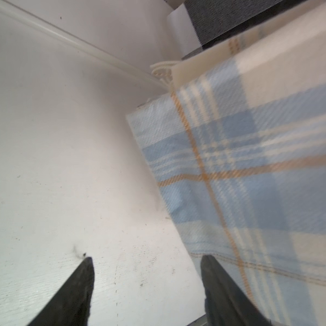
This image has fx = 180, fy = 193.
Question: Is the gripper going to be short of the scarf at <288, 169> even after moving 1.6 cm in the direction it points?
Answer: yes

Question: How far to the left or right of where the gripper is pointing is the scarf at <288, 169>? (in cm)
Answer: right 8.3 cm

